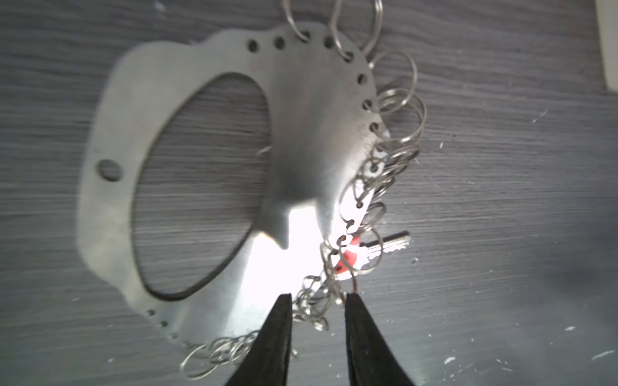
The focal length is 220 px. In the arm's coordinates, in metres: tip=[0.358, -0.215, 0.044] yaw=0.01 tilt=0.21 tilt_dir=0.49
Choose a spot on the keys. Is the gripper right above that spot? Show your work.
Keys: pixel (391, 247)
Going straight down, the gripper lands at: (303, 258)
Gap right in the picture ≈ 0.054 m
Gap up in the picture ≈ 0.000 m
Picture right, in the arm's axes = (cos(yaw), sin(yaw)) = (cos(0.01), sin(0.01)) = (1.000, 0.010)
Picture up, in the arm's axes = (-sin(yaw), cos(yaw)) = (-0.010, 1.000)
Move = gap right · picture right + gap up · picture up = 0.054 · (1.000, 0.010) + 0.000 · (-0.010, 1.000) = (0.054, 0.001) m
New position = tip + move = (0.358, -0.215) + (0.054, 0.001) = (0.412, -0.214) m
Length of the move = √(0.054² + 0.001²) = 0.054 m
Lined up (within 0.02 m)? 0.054 ≥ 0.02, so no
